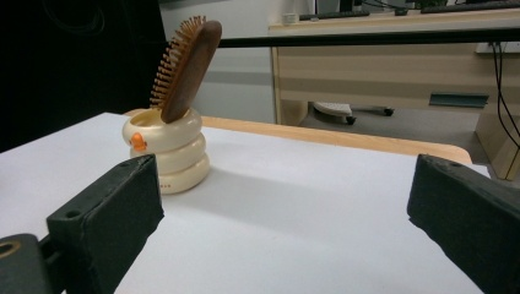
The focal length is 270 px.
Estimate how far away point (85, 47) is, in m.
1.389
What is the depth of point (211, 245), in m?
0.277
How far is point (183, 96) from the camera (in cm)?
30.4
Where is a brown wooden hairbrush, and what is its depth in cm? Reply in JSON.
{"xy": [190, 52], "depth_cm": 26.8}
